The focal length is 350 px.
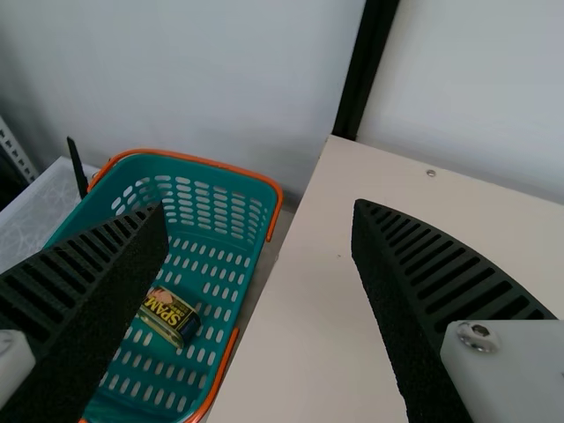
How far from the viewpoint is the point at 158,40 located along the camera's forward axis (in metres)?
0.60

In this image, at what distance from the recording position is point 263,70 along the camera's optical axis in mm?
577

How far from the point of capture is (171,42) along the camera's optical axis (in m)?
0.60

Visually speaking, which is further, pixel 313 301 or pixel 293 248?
pixel 293 248

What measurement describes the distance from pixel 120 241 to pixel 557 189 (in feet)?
2.16

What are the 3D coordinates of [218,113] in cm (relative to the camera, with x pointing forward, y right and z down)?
(68.1, -12.5, -18.4)

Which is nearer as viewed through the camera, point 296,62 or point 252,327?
point 252,327

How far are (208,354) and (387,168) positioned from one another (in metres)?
0.41

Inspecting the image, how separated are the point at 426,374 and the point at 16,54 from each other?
100.1 cm

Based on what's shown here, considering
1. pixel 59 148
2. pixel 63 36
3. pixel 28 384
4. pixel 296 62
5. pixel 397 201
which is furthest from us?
pixel 59 148

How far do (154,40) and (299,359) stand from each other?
57.6cm

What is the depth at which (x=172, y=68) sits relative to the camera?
2.099ft

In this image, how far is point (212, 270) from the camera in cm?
64.4

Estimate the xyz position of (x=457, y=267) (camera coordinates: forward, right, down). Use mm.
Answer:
(89, 46, 16)

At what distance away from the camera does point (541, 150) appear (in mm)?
509

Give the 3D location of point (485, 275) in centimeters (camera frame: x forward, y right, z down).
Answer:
(8.7, 5.2, 1.8)

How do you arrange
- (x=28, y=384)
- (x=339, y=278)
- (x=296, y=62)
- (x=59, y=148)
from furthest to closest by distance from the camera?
(x=59, y=148) → (x=296, y=62) → (x=339, y=278) → (x=28, y=384)

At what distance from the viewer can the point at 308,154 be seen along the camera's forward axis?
67.6cm

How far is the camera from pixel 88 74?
2.388 ft

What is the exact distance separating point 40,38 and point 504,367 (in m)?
0.91

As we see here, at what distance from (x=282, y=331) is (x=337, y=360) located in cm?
6.3

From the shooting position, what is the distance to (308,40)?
512 mm
